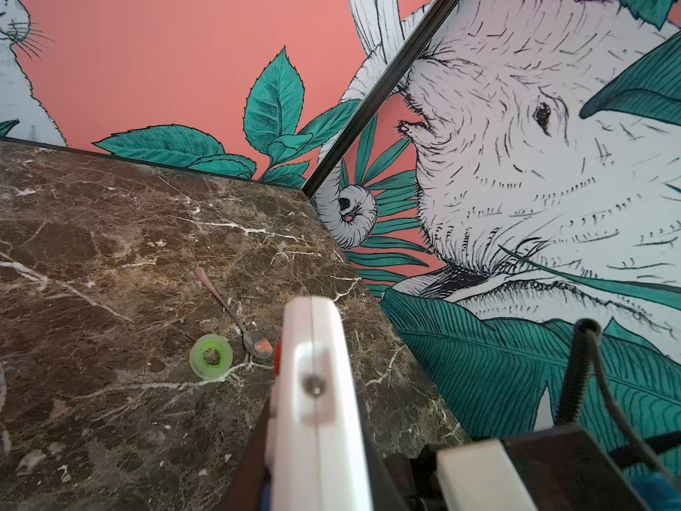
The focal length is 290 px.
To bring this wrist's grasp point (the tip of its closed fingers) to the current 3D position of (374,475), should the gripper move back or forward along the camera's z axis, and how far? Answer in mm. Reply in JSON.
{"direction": "back", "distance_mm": 27}

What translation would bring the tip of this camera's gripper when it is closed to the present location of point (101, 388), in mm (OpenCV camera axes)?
(-221, 73, 162)

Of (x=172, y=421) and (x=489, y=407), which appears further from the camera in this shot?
(x=489, y=407)

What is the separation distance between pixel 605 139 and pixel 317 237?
1.833ft

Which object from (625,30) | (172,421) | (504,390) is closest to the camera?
(172,421)

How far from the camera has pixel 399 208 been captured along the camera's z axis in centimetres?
75.4

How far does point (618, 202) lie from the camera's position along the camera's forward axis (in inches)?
21.30

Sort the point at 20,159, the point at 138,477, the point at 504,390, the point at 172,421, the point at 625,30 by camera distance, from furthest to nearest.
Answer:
the point at 504,390, the point at 625,30, the point at 20,159, the point at 172,421, the point at 138,477

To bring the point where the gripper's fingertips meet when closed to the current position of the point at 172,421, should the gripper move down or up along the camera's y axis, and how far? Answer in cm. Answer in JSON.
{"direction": "down", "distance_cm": 11.2}

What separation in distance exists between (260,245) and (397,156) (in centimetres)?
42.4

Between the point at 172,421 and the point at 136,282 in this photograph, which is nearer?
the point at 172,421

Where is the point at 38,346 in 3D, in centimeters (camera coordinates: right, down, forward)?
(-28.4, 8.1, 24.0)

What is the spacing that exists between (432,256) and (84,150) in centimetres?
71.8

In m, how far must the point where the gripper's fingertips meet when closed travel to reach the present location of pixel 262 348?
0.33

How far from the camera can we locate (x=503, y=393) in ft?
2.15

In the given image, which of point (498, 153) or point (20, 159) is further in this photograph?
point (498, 153)

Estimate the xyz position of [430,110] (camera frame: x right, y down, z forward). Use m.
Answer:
(0.208, -0.323, 0.698)

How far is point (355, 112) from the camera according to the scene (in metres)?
0.77

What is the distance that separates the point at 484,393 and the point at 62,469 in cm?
71.6

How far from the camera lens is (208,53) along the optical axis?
45.0 centimetres

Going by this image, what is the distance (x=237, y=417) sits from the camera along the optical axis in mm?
331

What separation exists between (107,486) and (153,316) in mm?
158

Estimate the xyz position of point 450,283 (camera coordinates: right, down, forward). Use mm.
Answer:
(247, 58, 699)

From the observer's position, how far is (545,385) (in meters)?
0.61

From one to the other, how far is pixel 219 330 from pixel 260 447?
1.147ft

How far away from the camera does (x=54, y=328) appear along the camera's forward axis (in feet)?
0.84

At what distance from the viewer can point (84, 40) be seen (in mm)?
337
